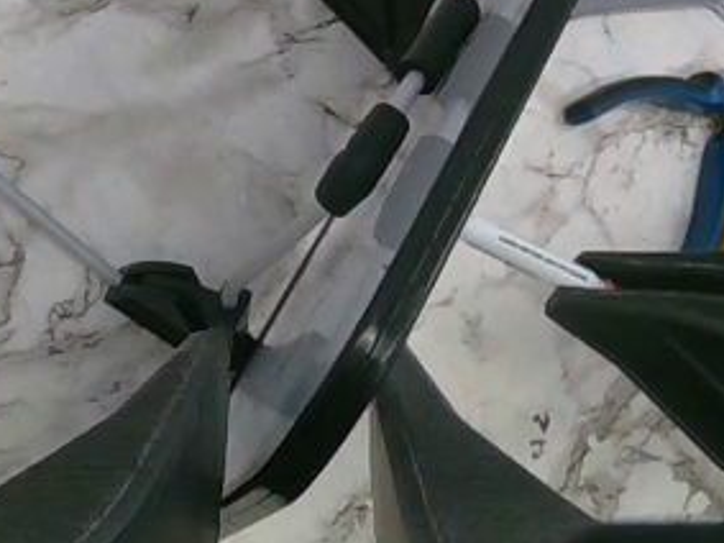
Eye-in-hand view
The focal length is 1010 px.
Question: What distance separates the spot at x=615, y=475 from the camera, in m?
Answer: Somewhere near 0.454 meters.

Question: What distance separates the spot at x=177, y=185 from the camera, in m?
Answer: Somewhere near 0.335 meters.

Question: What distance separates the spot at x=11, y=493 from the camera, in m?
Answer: Somewhere near 0.089 meters.

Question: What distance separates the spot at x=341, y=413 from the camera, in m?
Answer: Somewhere near 0.115 meters.

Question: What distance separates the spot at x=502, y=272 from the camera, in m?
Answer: Somewhere near 0.424 meters.

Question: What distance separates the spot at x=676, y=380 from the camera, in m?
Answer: Somewhere near 0.314 meters.

